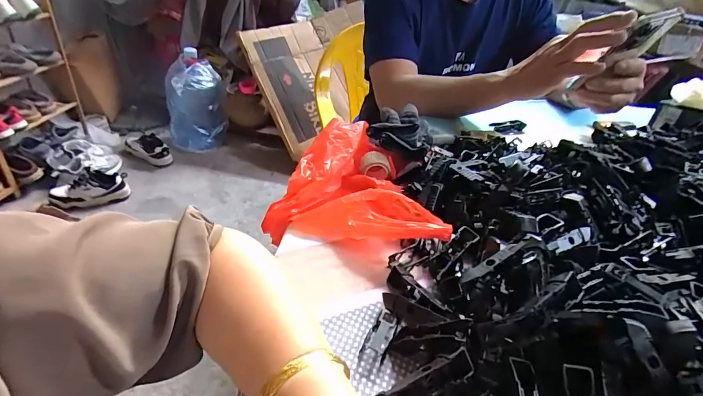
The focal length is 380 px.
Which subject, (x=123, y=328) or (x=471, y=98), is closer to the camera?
(x=123, y=328)

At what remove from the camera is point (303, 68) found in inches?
85.66

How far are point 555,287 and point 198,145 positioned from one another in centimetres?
225.0

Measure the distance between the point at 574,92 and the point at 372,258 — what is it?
454 mm

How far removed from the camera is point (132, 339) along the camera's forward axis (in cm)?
23.0

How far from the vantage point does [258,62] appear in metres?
2.127

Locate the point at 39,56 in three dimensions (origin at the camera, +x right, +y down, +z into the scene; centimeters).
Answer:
(-149.1, -67.5, 181.5)

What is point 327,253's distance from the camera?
372 millimetres

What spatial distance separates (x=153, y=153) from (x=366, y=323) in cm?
206.5

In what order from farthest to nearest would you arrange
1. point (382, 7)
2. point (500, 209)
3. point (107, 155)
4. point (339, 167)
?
point (107, 155) > point (382, 7) > point (339, 167) > point (500, 209)

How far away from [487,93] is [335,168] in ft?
1.125

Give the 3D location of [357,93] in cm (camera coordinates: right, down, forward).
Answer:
(2.7, -44.0, 159.7)

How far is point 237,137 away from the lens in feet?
7.738

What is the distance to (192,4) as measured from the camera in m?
2.380

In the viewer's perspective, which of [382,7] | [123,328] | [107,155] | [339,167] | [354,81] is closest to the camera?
[123,328]

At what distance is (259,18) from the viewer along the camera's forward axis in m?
2.626

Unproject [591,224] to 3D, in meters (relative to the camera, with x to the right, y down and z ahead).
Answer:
(0.222, 0.025, 0.352)

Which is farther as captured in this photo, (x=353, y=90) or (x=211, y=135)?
(x=211, y=135)

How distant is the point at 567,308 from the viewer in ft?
0.865

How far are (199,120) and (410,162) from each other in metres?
1.956

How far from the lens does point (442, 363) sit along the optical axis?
0.805 feet

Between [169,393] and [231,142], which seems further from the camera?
[231,142]

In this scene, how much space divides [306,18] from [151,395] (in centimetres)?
228.6
